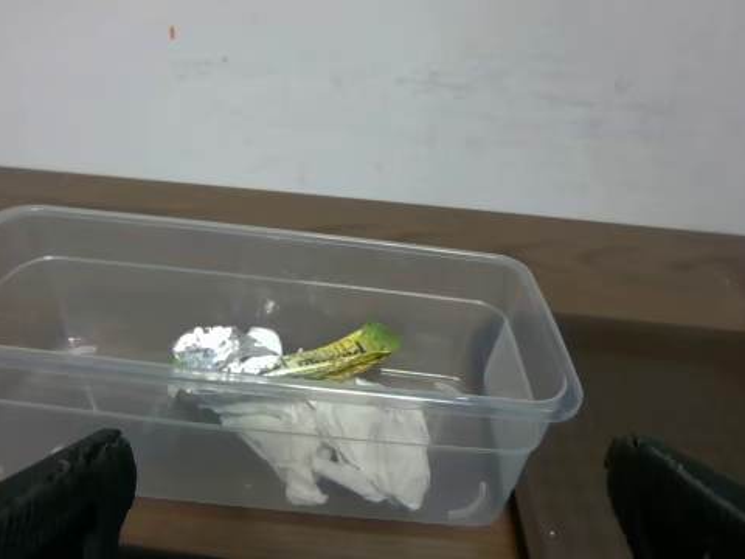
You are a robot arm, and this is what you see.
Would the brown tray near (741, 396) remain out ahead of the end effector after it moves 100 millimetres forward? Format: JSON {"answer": true}
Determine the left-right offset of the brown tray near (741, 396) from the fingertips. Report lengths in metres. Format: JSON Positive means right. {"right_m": 0.274}
